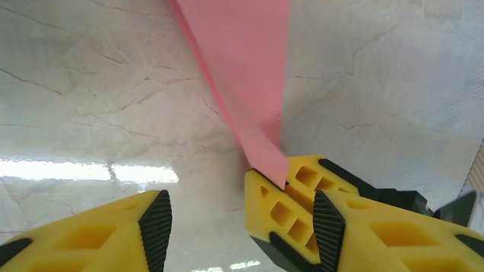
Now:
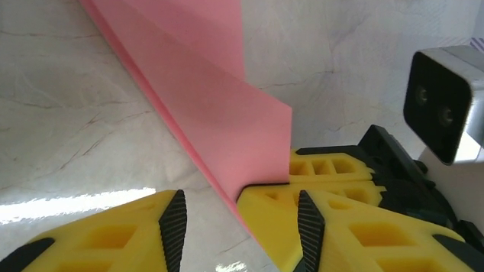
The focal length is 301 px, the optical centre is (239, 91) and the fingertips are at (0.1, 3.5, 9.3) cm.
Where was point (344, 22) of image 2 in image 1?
[369, 30]
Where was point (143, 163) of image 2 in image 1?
[179, 118]
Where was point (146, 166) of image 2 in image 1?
[181, 121]
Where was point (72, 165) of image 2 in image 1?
[129, 108]
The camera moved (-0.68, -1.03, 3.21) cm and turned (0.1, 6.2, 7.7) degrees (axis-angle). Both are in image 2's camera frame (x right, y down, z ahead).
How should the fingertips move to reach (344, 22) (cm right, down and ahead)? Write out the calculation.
Match in image 1: (369, 30)
Lens distortion: small
Corrected for the turn = (369, 30) rotated by (-0.1, -6.2, -7.7) degrees = (323, 19)
Parallax in x = 323 - 344 = -21 px
Pixels from centre = 323 - 239 = 84 px
Depth = (focal length · move right - pixels from centre · move ahead) / parallax = (301 · (-0.68) - 84 · 3.21) / (-21) = (-204.68 - 269.64) / (-21) = -474.32 / (-21) = 22.6 cm
Right of the camera = (x - centre x) · depth / focal length = (344 - 239) · 22.6 / 301 = 7.9 cm
Down from the camera = (y - centre y) · depth / focal length = (22 - 91) · 22.6 / 301 = -5.2 cm
From the fingertips = (right, down, depth) - fingertips = (7.9, -5.2, 22.6) - (0.1, 3.5, 9.3) = (7.8, -8.7, 13.3) cm
Between the fingers? no
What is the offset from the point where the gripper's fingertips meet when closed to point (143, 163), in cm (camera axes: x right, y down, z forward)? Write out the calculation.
Match in image 1: (179, 118)
Lens distortion: small
Corrected for the turn = (179, 118) rotated by (-0.1, -6.2, -7.7) degrees = (149, 130)
Parallax in y = 130 - 163 = -33 px
Pixels from centre = 130 - 91 = 39 px
Depth = (focal length · move down - pixels from centre · move ahead) / parallax = (301 · (-1.03) - 39 · 3.21) / (-33) = (-310.03 - 125.19) / (-33) = -435.22 / (-33) = 13.2 cm
Right of the camera = (x - centre x) · depth / focal length = (143 - 239) · 13.2 / 301 = -4.2 cm
Down from the camera = (y - centre y) · depth / focal length = (163 - 91) · 13.2 / 301 = 3.2 cm
From the fingertips = (right, down, depth) - fingertips = (-4.2, 3.2, 13.2) - (0.1, 3.5, 9.3) = (-4.3, -0.3, 3.9) cm
Between the fingers? no
